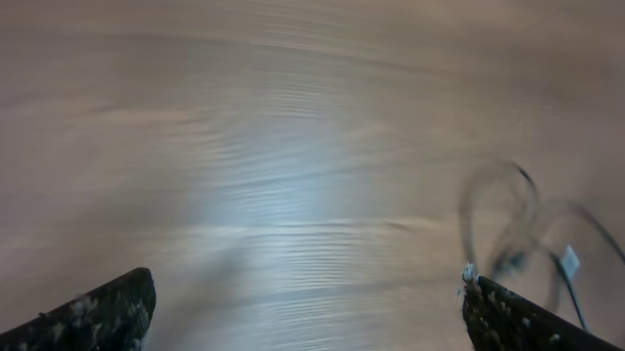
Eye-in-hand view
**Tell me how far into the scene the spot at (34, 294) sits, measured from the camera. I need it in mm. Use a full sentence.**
Along the camera's viewing axis, the spot at (34, 294) is 264 millimetres out.

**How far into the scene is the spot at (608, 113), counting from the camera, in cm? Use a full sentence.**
The estimated depth of the spot at (608, 113) from the camera is 57.0 centimetres.

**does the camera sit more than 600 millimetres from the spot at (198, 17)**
No

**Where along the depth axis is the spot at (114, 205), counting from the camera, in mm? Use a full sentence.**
The range from the camera to the spot at (114, 205) is 296 millimetres.

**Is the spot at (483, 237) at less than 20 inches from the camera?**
Yes

